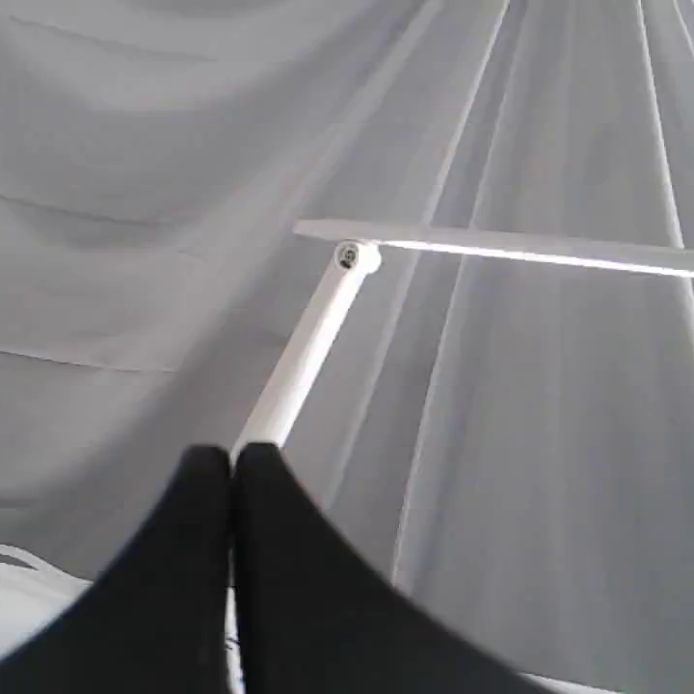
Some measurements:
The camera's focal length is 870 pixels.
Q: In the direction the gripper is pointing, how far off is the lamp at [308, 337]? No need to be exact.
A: Roughly 42 cm ahead of the tips.
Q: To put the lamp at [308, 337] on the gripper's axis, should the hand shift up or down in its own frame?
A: You'd move down.
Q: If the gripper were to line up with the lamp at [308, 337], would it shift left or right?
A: Right, I think.
